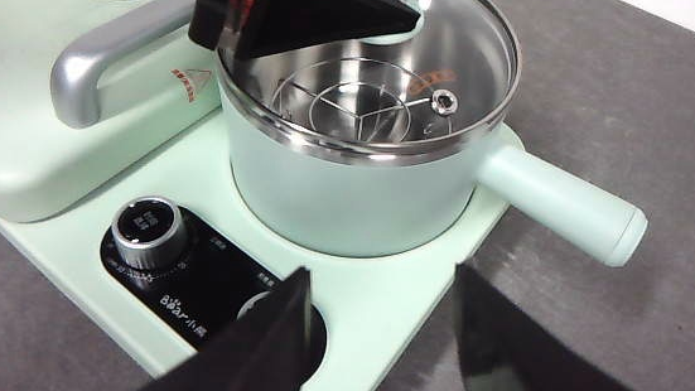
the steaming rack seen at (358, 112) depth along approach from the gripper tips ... 220 millimeters
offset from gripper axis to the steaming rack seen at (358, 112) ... left: 14 millimeters, down: 31 millimeters
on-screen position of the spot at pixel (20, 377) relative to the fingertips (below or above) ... below
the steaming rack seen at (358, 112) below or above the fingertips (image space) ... above
